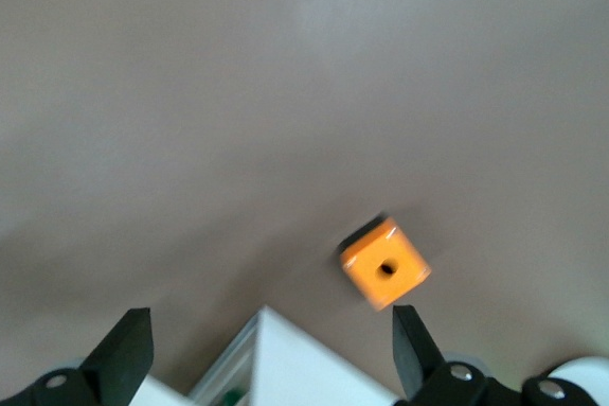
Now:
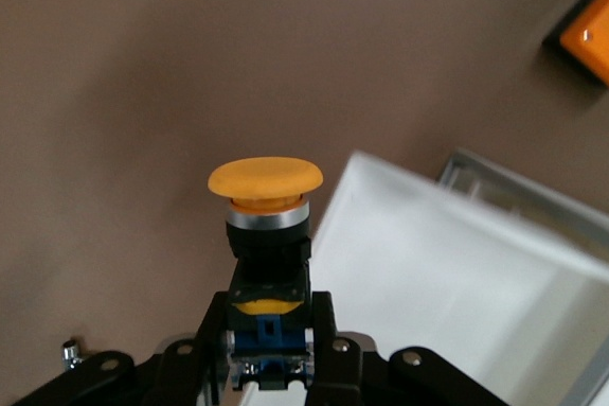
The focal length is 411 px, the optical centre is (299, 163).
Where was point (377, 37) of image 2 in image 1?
[218, 209]
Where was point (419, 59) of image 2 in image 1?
[247, 233]
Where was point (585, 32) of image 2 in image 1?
[355, 256]
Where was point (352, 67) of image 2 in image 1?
[194, 226]
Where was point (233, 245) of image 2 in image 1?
moved
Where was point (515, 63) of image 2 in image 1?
[318, 253]
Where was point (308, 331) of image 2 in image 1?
moved
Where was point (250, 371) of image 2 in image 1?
moved
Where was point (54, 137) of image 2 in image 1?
out of view
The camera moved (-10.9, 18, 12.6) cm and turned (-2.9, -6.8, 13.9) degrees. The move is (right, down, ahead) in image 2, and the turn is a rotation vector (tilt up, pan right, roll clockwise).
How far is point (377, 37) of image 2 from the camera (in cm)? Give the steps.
Match in image 1: (218, 209)
Lens distortion: small
With the camera's turn undone = (218, 209) rotated by (2.9, 6.8, -13.9) degrees = (278, 200)
Parallax in y = 200 − 37 = 163 px
Pixels from centre = 200 − 163 = 37 px
Depth = (focal length × move down − pixels from centre × move ahead) ÷ parallax = (411 × 18 − 37 × 12.6) ÷ 163 = (7398 − 466.2) ÷ 163 = 6931.8 ÷ 163 = 42.5 cm
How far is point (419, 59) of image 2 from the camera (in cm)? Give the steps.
Match in image 1: (247, 233)
Lens distortion: small
With the camera's turn undone = (247, 233) rotated by (2.9, 6.8, -13.9) degrees = (311, 216)
Parallax in y = 216 − 59 = 157 px
Pixels from centre = 216 − 163 = 53 px
Depth = (focal length × move down − pixels from centre × move ahead) ÷ parallax = (411 × 18 − 53 × 12.6) ÷ 157 = (7398 − 667.8) ÷ 157 = 6730.2 ÷ 157 = 42.9 cm
